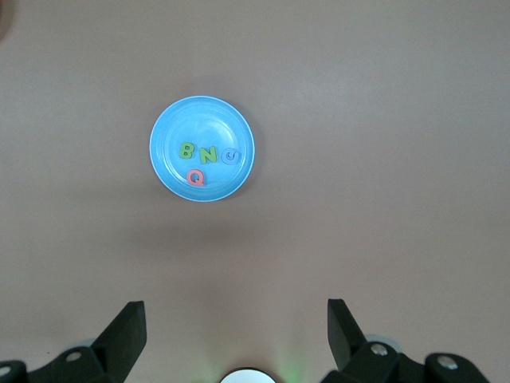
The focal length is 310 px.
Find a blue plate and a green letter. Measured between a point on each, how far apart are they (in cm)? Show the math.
Blue plate: pixel (202, 145), depth ≈ 59.9 cm
Green letter: pixel (186, 148), depth ≈ 59.7 cm
Difference across the image ≈ 3.1 cm
Depth difference = 59.9 − 59.7 = 0.2 cm
Distance = √(difference across the image² + depth difference²) = √(3.1² + 0.2²) = 3.1 cm
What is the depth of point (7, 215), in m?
0.64
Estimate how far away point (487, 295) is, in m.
0.64
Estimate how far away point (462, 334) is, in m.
0.66
